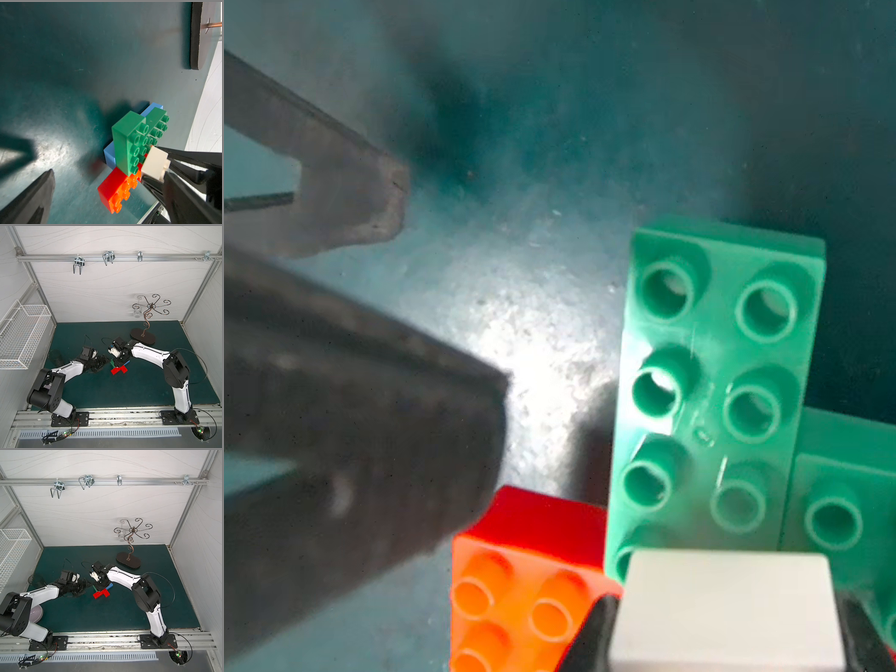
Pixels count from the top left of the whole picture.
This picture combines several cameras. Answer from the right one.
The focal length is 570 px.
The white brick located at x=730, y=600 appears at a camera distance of 0.077 metres.
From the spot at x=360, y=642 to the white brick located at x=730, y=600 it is 0.153 metres.
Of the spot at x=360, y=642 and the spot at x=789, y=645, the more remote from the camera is the spot at x=360, y=642.
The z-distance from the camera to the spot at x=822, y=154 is 0.120 metres.
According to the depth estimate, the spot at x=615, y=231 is 0.142 metres from the camera.
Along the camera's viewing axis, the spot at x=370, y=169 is 0.127 metres out.
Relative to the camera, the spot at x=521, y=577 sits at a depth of 0.127 metres.
